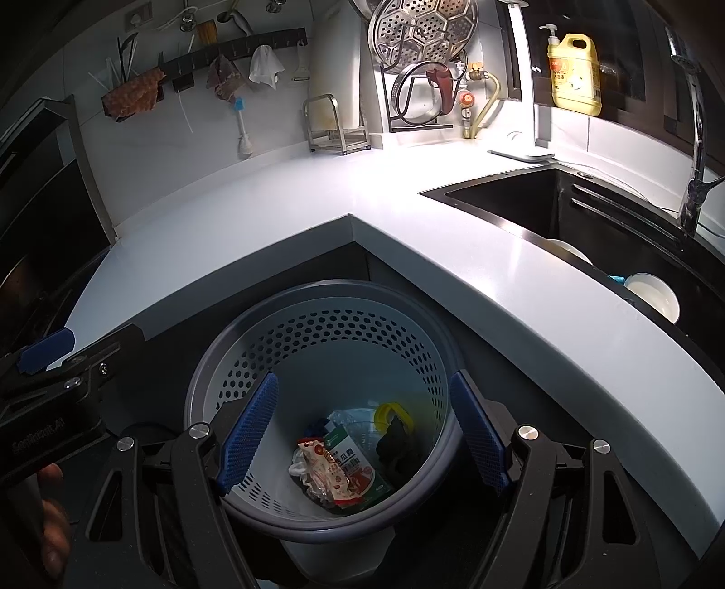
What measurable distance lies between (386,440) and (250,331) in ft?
0.788

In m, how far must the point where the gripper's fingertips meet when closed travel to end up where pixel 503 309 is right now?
0.101

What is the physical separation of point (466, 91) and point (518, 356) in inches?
29.30

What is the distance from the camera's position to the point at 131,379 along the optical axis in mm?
256

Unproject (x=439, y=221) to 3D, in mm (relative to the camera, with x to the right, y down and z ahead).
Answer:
(76, -88, 263)

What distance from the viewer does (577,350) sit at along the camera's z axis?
0.127m

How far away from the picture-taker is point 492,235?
0.760 ft

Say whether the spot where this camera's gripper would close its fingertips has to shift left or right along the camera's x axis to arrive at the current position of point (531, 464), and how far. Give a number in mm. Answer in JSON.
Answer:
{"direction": "right", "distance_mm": 45}

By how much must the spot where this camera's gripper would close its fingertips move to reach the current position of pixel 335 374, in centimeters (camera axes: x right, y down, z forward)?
(-4.4, 6.0, 27.8)

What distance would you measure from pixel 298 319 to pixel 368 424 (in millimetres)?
223

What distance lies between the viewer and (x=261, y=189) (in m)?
0.481

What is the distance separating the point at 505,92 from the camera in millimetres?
533

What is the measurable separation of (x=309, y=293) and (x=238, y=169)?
609 millimetres

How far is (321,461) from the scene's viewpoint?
0.336 m

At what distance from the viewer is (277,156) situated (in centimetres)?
71.8

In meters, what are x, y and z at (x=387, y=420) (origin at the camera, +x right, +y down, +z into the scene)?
(0.038, 0.178, 0.423)

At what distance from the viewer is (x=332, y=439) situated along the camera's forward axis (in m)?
0.365

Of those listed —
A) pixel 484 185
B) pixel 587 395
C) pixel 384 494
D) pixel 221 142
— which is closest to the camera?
pixel 587 395

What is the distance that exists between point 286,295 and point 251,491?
0.715 ft

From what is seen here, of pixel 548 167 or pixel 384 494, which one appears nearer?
pixel 384 494

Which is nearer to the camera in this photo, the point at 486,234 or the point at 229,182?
the point at 486,234

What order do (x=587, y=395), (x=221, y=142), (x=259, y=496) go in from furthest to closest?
(x=221, y=142) → (x=259, y=496) → (x=587, y=395)

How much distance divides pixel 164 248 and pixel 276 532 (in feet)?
1.375

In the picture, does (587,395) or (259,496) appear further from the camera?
(259,496)

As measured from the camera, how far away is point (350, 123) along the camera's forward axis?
53.3 centimetres

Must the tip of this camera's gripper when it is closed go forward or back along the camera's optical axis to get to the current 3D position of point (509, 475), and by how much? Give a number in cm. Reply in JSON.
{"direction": "back", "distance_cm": 7.0}

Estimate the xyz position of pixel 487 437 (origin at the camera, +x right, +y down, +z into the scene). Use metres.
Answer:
(0.040, 0.041, 0.076)
